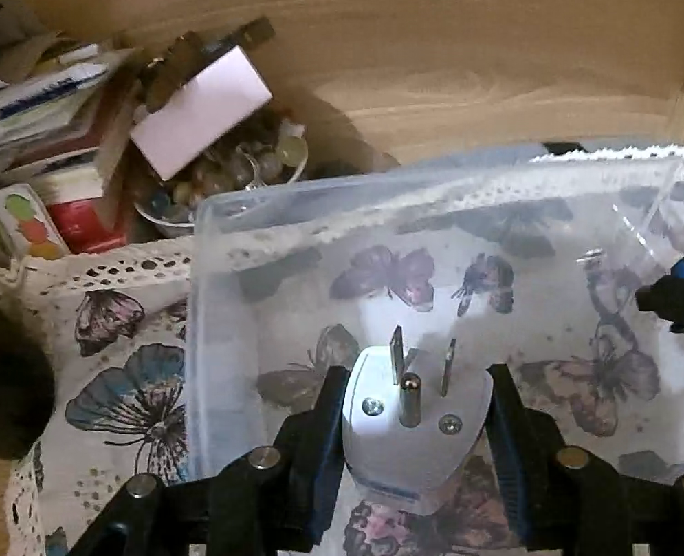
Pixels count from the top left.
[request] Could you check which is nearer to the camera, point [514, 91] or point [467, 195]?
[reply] Point [467, 195].
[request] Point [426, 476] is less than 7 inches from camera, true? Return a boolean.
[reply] True
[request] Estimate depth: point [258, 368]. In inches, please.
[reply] 7.6 inches.
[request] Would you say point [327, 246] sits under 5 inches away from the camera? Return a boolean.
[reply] False
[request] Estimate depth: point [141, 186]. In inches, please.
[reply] 8.3 inches.
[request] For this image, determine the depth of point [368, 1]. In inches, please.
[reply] 9.2 inches.
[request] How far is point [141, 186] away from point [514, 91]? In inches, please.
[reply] 11.3 inches.
